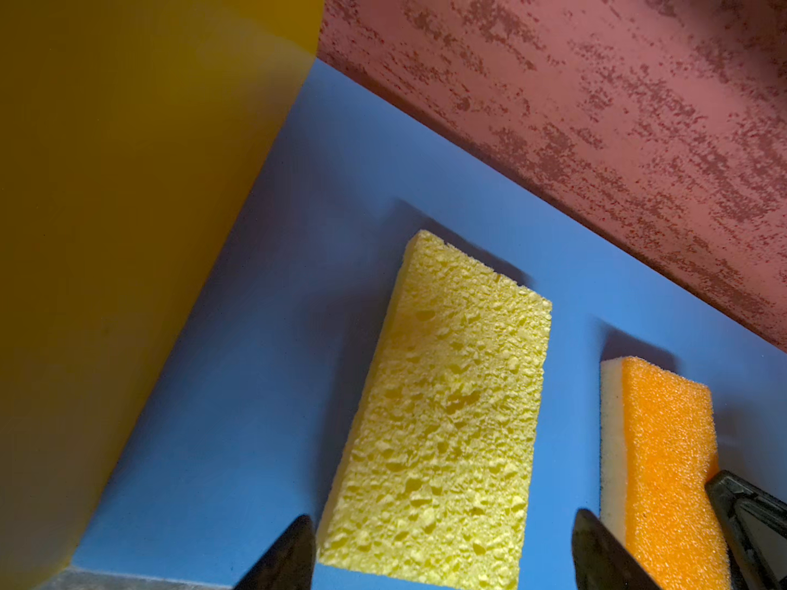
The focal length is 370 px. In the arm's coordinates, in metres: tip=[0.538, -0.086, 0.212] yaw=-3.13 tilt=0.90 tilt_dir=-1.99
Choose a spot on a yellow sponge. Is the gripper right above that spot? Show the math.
Yellow sponge: at (424, 516)
Going straight down, the gripper lands at: (396, 512)
Gap right in the image ≈ 0.010 m
Gap up in the image ≈ -0.002 m
Image right, in the arm's axes = (cos(yaw), sin(yaw)) = (cos(-3.13), sin(-3.13)) = (-1.000, -0.012)
Image up, in the arm's axes = (-sin(yaw), cos(yaw)) = (0.012, -1.000)
Move = gap right × image right + gap up × image up = 0.010 × (-1.000, -0.012) + (-0.002) × (0.012, -1.000) = (-0.010, 0.002) m
Target = tip + move = (0.538, -0.086) + (-0.010, 0.002) = (0.528, -0.084) m
Distance to move = √((-0.010)² + 0.002²) = 0.010 m
Lined up (within 0.02 m)? 0.010 < 0.02, so yes
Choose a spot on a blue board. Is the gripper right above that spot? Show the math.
Blue board: at (229, 459)
Going straight down, the gripper lands at: (396, 512)
Gap right in the image ≈ -0.053 m
Gap up in the image ≈ 0.017 m
Image right, in the arm's axes = (cos(yaw), sin(yaw)) = (cos(-3.13), sin(-3.13)) = (-1.000, -0.012)
Image up, in the arm's axes = (-sin(yaw), cos(yaw)) = (0.012, -1.000)
Move = gap right × image right + gap up × image up = -0.053 × (-1.000, -0.012) + 0.017 × (0.012, -1.000) = (0.053, -0.016) m
Target = tip + move = (0.538, -0.086) + (0.053, -0.016) = (0.591, -0.102) m
Distance to move = √(0.053² + (-0.016)²) = 0.055 m
Lined up (within 0.02 m)? 0.055 ≥ 0.02, so no
